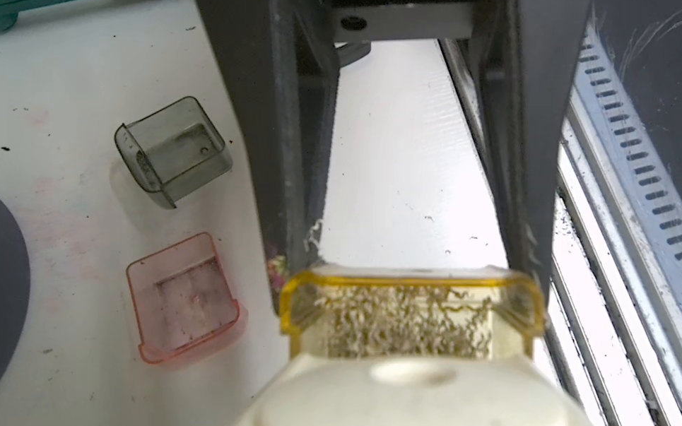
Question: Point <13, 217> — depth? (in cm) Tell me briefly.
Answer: Depth: 34.2cm.

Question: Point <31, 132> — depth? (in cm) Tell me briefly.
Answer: Depth: 37.2cm.

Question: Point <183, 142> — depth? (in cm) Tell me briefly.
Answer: Depth: 35.9cm.

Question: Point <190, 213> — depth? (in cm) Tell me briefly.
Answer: Depth: 34.1cm.

